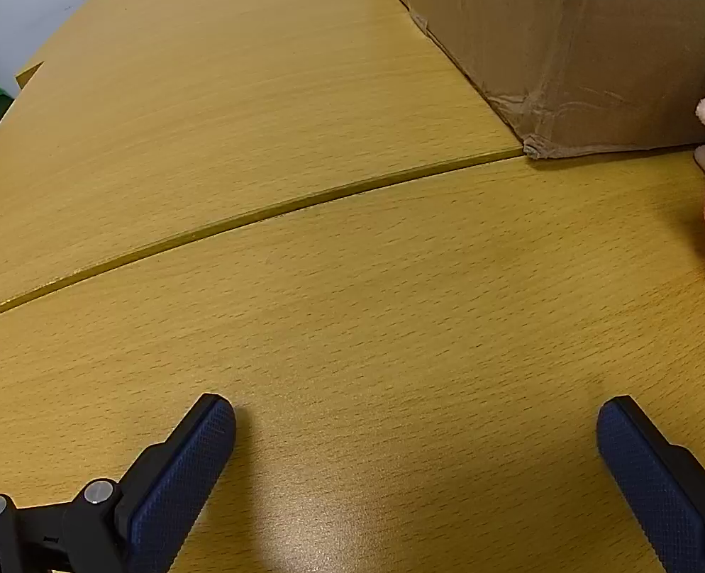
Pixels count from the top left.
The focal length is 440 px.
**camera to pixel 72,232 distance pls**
162 mm.

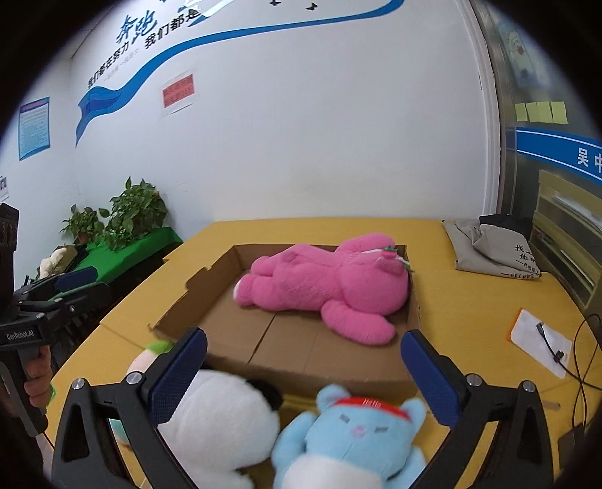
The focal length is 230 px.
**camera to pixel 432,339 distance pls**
356 mm.

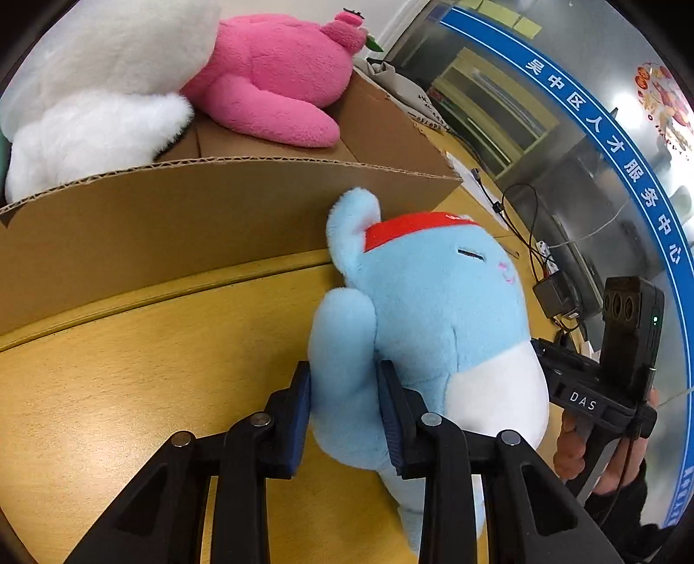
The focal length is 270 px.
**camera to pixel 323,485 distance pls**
122 mm.

